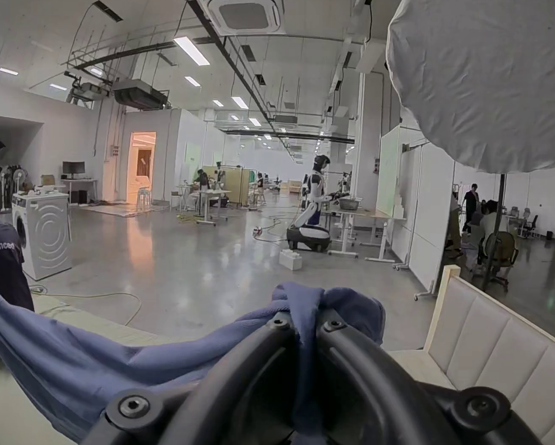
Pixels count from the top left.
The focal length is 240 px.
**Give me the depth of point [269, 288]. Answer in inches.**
99.1 inches

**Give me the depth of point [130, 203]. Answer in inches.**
258.1 inches

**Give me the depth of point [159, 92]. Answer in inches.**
240.6 inches

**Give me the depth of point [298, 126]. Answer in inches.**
279.6 inches

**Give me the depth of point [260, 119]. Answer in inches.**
287.7 inches

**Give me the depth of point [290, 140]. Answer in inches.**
276.8 inches

